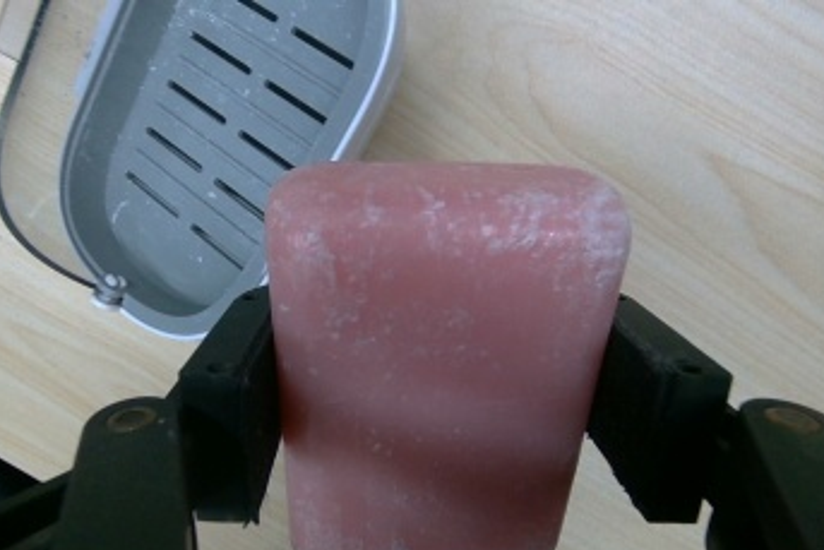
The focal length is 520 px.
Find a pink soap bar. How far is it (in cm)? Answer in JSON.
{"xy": [445, 265], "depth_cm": 7.2}
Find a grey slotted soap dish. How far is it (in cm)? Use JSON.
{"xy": [236, 90], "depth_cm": 15.5}
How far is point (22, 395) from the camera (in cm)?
23.1
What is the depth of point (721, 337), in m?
0.187
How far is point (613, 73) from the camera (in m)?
0.172
